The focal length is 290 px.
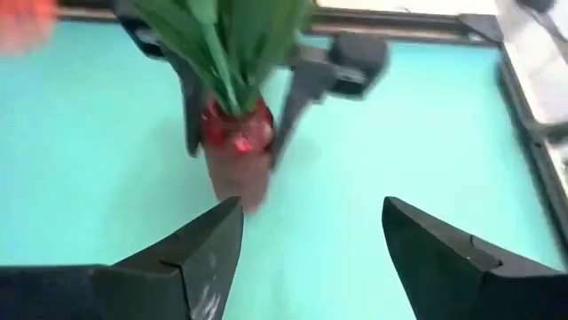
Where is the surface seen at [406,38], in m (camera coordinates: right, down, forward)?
(0.181, -0.188, 0.437)

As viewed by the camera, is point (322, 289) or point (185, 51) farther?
point (322, 289)

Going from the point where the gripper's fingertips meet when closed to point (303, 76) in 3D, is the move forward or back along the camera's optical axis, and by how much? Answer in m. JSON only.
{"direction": "forward", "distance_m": 0.087}

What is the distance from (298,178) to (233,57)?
21.3 centimetres

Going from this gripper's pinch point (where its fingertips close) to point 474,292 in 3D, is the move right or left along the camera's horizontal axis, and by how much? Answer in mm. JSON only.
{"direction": "right", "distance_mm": 29}

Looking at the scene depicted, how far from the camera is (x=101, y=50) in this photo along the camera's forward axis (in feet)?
1.31

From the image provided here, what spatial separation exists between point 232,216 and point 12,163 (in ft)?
1.26

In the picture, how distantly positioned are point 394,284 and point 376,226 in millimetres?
60

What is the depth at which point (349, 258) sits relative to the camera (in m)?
0.30

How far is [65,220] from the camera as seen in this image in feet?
0.99

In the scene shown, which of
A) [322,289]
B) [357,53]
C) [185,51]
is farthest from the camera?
[322,289]

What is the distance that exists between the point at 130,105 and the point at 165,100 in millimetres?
45

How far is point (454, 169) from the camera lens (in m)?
0.35

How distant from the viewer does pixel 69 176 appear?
0.32m

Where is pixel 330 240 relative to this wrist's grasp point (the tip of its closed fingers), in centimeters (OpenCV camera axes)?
(3.4, 6.5, 19.5)

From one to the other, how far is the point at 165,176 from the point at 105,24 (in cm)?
27.1

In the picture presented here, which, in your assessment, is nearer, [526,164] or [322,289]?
[322,289]

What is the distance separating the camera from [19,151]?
334mm

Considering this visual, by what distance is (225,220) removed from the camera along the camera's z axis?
83mm

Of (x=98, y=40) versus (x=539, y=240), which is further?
(x=98, y=40)

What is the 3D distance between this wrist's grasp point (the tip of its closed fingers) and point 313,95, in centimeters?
11.3

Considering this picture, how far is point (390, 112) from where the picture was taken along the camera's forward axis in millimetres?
385

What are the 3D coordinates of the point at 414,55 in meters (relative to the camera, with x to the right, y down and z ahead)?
(0.191, -0.161, 0.434)

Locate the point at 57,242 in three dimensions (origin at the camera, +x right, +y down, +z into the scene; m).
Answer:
(-0.239, 0.083, 0.292)

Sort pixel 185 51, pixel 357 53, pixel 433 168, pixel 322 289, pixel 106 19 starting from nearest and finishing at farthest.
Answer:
pixel 185 51, pixel 357 53, pixel 322 289, pixel 433 168, pixel 106 19

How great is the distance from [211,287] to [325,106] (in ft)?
1.10

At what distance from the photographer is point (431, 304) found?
7.6 centimetres
